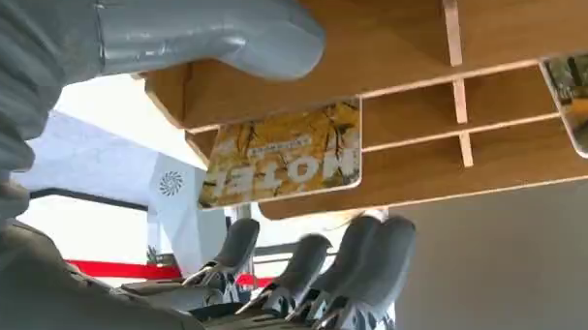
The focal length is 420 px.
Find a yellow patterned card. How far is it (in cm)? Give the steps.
Position in the image: (289, 155)
Endpoints: (209, 166), (360, 141)
Span in the image = √((360 − 209)² + (166 − 141)²) = 153 px
True span ≈ 5.4 cm
Distance = focal length × true span / span in the image = 420 × 5.4 / 153 = 14.8 cm
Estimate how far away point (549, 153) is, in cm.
17.4
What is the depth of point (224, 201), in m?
0.14
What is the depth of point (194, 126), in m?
0.16
